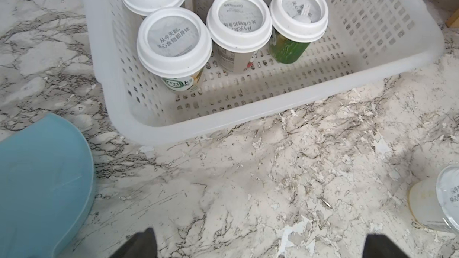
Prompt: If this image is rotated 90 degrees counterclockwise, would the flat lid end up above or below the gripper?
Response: above

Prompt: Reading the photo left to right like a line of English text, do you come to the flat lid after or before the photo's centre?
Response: after

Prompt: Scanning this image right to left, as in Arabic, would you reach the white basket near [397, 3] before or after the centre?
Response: before

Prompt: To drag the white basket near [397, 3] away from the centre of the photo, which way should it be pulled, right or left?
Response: right

